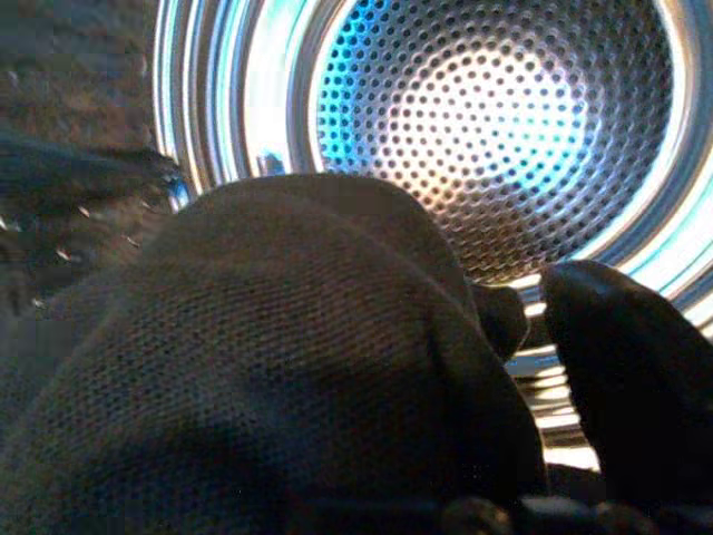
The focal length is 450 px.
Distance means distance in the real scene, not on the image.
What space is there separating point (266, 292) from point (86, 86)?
40.2 cm

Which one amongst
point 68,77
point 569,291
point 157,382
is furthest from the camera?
point 68,77

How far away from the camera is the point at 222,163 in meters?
0.460

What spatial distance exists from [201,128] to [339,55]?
155 millimetres

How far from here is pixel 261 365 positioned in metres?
0.062

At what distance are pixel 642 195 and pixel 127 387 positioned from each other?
440mm

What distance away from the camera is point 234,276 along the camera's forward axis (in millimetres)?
66

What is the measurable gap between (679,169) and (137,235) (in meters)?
0.463

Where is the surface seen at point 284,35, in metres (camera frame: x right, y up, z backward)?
(-0.069, 0.222, -0.438)

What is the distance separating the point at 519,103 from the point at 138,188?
1.154 feet

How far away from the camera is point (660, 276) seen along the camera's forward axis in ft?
1.267

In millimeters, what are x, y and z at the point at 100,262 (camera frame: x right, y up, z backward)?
(-208, 1, -368)

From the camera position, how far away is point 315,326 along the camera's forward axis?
0.063 m

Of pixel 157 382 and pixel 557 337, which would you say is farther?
pixel 557 337

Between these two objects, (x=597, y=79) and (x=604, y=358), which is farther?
(x=597, y=79)

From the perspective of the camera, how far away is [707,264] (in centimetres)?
36.5

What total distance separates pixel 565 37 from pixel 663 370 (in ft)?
1.304

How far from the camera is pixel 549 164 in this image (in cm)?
41.5

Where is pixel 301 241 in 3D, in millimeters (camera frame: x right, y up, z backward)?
(-9, 3, -72)

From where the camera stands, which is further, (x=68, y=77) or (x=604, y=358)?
(x=68, y=77)

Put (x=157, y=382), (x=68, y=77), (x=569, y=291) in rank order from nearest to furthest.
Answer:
1. (x=157, y=382)
2. (x=569, y=291)
3. (x=68, y=77)

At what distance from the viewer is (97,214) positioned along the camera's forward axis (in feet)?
1.201

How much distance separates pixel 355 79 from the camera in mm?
453
